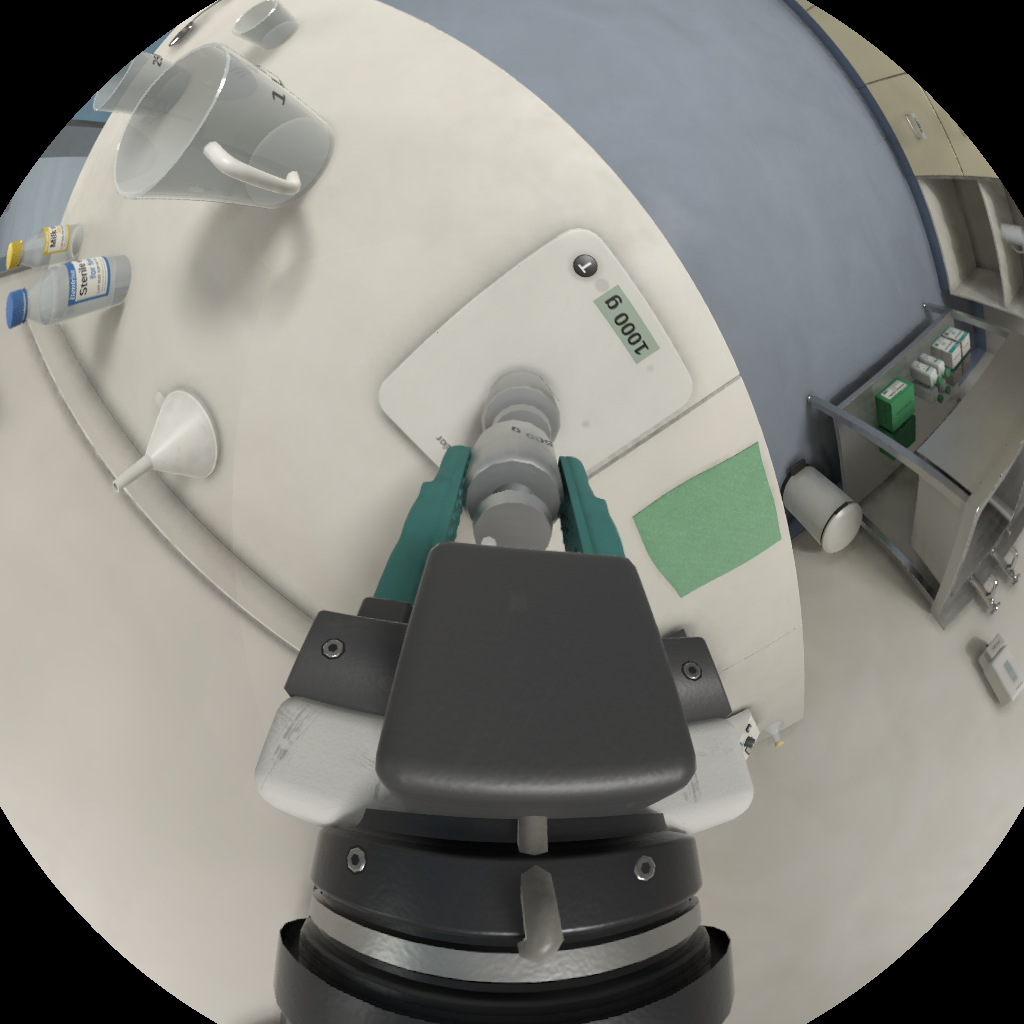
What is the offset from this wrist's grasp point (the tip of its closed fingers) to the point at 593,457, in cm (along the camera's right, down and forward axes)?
(6.9, -2.5, 12.8)

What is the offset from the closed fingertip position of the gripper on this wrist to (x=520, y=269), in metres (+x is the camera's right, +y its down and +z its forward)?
(0.005, -0.152, 0.046)

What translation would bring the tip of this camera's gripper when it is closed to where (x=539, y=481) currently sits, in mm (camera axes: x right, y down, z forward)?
(10, 10, -34)

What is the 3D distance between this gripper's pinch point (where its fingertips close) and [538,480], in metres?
0.04

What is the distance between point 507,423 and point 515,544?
0.06m

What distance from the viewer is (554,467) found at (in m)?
0.14

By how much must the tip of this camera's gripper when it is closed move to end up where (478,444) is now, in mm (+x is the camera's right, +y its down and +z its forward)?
(-16, -9, -11)

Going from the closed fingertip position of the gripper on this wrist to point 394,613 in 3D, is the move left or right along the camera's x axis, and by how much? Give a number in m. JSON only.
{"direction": "left", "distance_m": 0.027}

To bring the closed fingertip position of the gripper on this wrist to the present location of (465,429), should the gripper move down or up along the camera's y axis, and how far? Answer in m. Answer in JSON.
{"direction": "up", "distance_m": 0.046}

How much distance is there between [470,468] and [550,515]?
0.130ft

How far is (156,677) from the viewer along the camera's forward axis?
223mm

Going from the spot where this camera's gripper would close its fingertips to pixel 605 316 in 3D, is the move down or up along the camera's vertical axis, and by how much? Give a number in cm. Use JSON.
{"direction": "up", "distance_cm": 12.4}

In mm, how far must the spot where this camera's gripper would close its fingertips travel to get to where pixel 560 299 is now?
149

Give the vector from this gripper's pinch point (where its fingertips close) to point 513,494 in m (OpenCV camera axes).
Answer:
(0.000, 0.016, -0.050)

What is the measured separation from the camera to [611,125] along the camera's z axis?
615mm

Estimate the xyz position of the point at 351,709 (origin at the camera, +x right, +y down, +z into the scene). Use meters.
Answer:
(-0.026, 0.032, 0.047)

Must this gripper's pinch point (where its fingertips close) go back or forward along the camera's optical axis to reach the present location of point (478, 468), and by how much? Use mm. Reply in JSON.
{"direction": "back", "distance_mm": 35}

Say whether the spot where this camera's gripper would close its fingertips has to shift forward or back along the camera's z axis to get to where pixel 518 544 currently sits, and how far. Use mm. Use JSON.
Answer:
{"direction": "back", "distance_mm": 43}

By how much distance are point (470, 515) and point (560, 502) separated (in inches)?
1.43

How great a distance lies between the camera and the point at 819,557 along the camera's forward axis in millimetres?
1185
